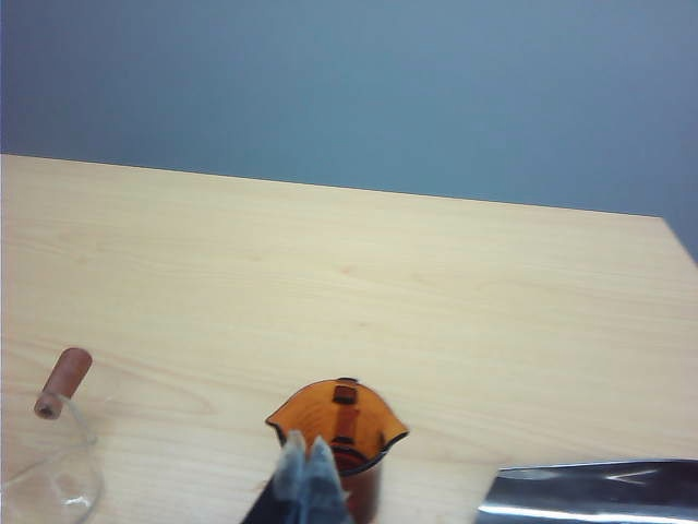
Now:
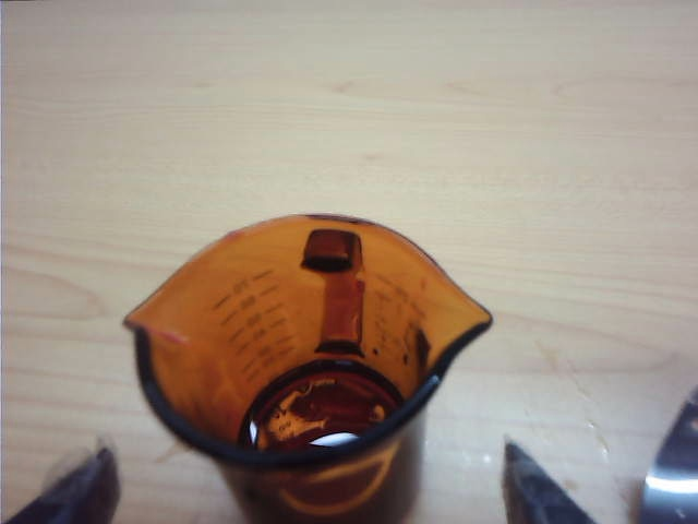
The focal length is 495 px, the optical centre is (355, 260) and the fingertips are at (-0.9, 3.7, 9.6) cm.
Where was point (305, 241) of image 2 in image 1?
[334, 390]
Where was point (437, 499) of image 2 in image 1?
[386, 517]
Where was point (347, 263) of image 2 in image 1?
[351, 401]
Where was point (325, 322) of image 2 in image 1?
[338, 427]
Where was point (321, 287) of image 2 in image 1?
[337, 411]
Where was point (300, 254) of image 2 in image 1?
[331, 395]
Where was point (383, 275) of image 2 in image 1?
[366, 407]
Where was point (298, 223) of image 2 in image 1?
[332, 382]
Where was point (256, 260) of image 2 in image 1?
[314, 397]
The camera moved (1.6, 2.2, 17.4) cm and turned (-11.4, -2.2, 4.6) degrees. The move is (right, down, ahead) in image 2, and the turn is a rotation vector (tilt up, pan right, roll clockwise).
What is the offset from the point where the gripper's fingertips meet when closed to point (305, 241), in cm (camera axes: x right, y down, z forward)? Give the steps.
Same point in image 1: (334, 390)
Lens distortion: small
Corrected for the turn = (334, 390) rotated by (11.4, 2.2, -4.6) degrees = (360, 289)
Shift in x = 360 - 305 = 55 px
Pixels from centre = 360 - 355 = 5 px
Depth = (focal length * move right - pixels from centre * move ahead) / shift = (495 * 1.6 - 5 * 17.4) / 55 = (792 - 87) / 55 = 705 / 55 = 12.8 cm
Right of the camera = (x - centre x) * depth / focal length = (305 - 355) * 12.8 / 495 = -1.3 cm
Down from the camera = (y - centre y) * depth / focal length = (241 - 260) * 12.8 / 495 = -0.5 cm
From the fingertips = (right, down, depth) - fingertips = (-1.3, -0.5, 12.8) - (-0.9, 3.7, 9.6) = (-0.4, -4.2, 3.2) cm
Between the fingers? no
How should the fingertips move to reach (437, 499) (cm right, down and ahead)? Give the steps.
Same point in image 1: (386, 517)
Lens distortion: small
Corrected for the turn = (386, 517) rotated by (11.4, 2.2, -4.6) degrees = (417, 399)
Shift in y = 399 - 499 = -100 px
Pixels from centre = 399 - 260 = 139 px
Depth = (focal length * move down - pixels from centre * move ahead) / shift = (495 * 2.2 - 139 * 17.4) / (-100) = (1089 - 2418.6) / (-100) = -1329.6 / (-100) = 13.3 cm
Right of the camera = (x - centre x) * depth / focal length = (437 - 355) * 13.3 / 495 = 2.2 cm
Down from the camera = (y - centre y) * depth / focal length = (499 - 260) * 13.3 / 495 = 6.4 cm
From the fingertips = (right, down, depth) - fingertips = (2.2, 6.4, 13.3) - (-0.9, 3.7, 9.6) = (3.1, 2.7, 3.7) cm
Between the fingers? no
